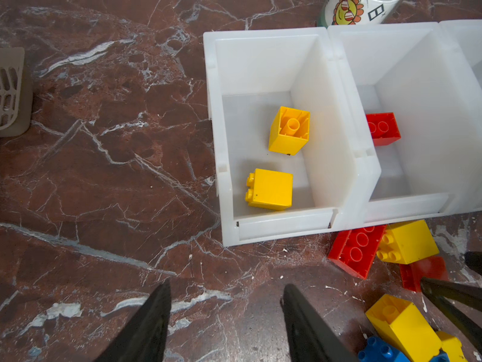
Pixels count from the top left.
Measure the gap from the fingertips to the yellow block near 403,328. I need it in cm. Answer: 19.4
If I'm the end effector, what's the offset to the yellow brick near 451,343 from my fingertips in cm? Use signs: + is right and up and forward. Answer: +21.6, -13.0, +4.4
How far must the end effector move forward until its tips are level with the long red lego near 353,252 in cm? Answer: 9.2
Where does the yellow lego near 291,125 lie vertically with respect to the gripper's line of approach, according to the wrist camera in cm? Positive means up. Answer: +3.9
